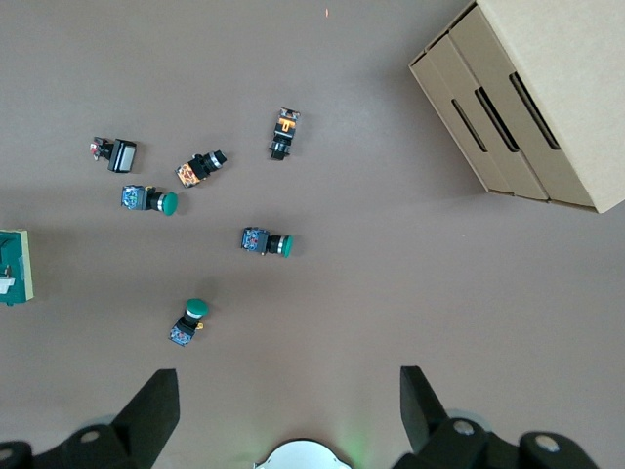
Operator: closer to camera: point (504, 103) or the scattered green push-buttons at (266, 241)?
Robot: point (504, 103)
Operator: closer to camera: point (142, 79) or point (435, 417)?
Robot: point (435, 417)
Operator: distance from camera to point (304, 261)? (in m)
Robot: 0.640 m
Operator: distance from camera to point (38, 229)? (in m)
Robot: 0.624 m
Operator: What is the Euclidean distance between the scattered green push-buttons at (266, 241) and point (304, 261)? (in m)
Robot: 0.076 m
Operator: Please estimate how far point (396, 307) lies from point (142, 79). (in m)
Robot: 0.555 m
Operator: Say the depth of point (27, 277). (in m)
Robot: 0.629 m
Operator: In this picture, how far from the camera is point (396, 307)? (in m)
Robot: 0.657 m
